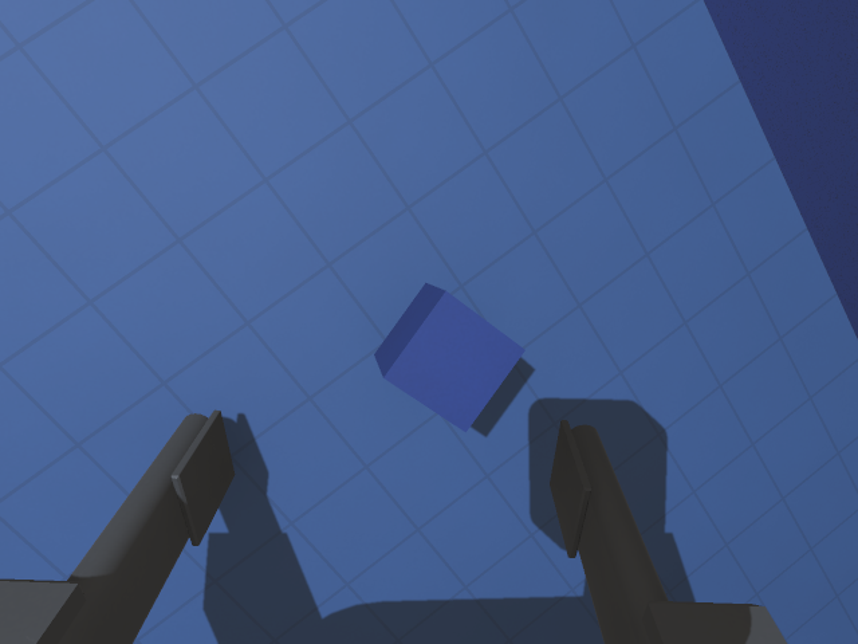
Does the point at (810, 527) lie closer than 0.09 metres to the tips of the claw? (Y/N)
N
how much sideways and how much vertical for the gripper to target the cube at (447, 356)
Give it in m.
right by 0.013; up by 0.026
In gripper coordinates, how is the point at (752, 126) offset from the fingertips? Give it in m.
right by 0.099; up by 0.067; forward by 0.060
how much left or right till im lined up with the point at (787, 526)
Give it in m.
right by 0.129
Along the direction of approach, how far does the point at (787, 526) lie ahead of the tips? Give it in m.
0.026
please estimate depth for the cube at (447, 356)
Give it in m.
0.108
